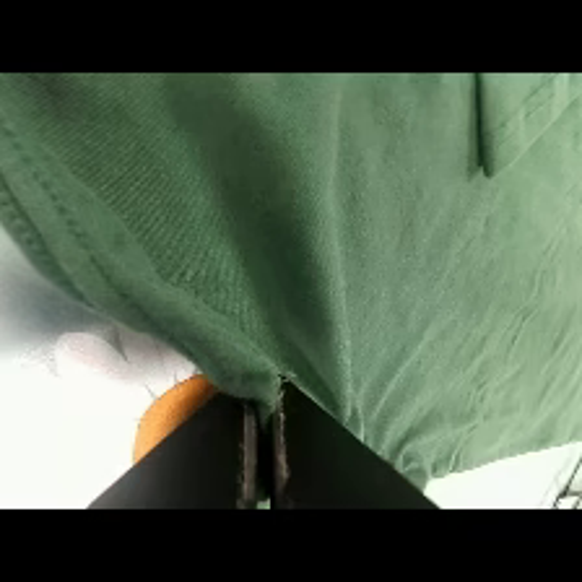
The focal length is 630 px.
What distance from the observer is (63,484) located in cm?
17.2

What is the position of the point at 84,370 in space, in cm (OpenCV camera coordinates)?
(-4.8, 1.8, 16.0)

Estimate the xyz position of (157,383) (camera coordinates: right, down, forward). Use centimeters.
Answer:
(-3.3, 2.4, 18.0)

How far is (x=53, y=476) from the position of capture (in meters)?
0.17

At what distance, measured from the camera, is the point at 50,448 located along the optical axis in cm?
16.4

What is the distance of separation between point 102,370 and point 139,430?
0.03 m

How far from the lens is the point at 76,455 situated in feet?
0.56

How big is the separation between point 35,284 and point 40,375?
0.02 metres

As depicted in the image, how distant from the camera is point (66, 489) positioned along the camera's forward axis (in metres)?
0.17

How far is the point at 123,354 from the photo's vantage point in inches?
6.58

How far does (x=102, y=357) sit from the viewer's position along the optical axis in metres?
0.16

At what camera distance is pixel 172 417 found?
18.9 cm

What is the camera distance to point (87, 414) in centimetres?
16.6

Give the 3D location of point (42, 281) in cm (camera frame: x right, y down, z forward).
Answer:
(-5.2, -0.4, 14.3)

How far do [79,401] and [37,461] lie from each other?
19 millimetres

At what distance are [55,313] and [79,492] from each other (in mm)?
59
